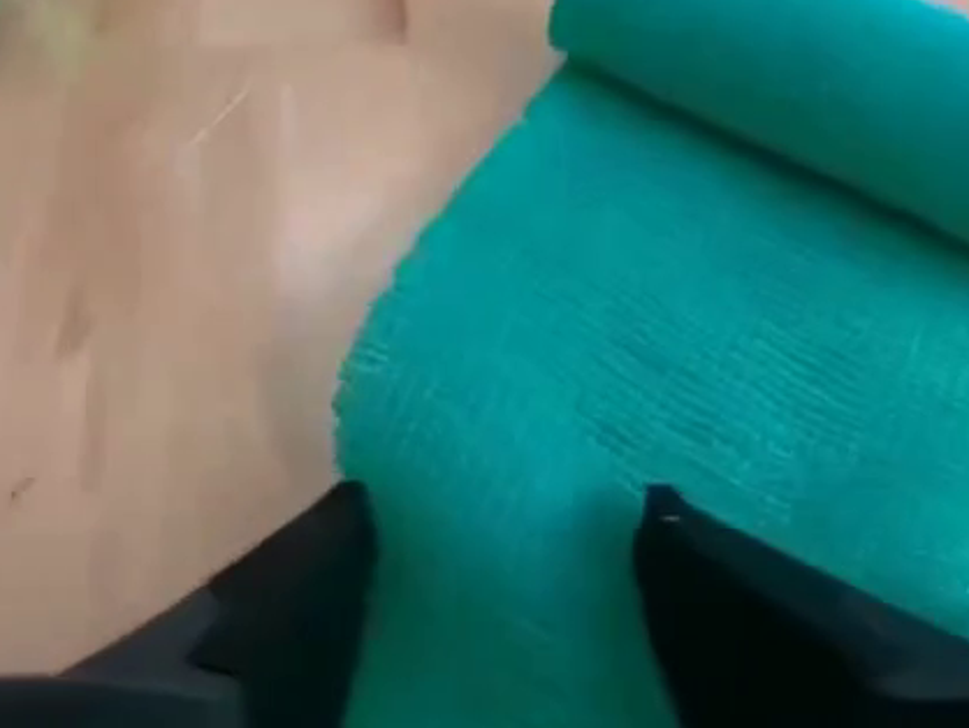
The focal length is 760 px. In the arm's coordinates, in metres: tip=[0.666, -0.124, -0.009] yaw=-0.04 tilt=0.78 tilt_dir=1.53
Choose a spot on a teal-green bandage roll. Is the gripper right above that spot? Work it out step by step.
Teal-green bandage roll: pixel (912, 103)
Spot straight below the gripper: (507, 518)
Offset right in the image ≈ 0.055 m
Offset up in the image ≈ 0.050 m
Image right, in the arm's axes = (cos(yaw), sin(yaw)) = (cos(-0.04), sin(-0.04)) = (0.999, -0.040)
Image up, in the arm's axes = (-sin(yaw), cos(yaw)) = (0.040, 0.999)
Move = offset right · image right + offset up · image up = 0.055 · (0.999, -0.040) + 0.050 · (0.040, 0.999) = (0.057, 0.048) m
Goal = tip + move = (0.666, -0.124) + (0.057, 0.048) = (0.723, -0.076) m
Length of the move = √(0.057² + 0.048²) = 0.075 m
Lined up (within 0.02 m)? 0.075 ≥ 0.02, so no
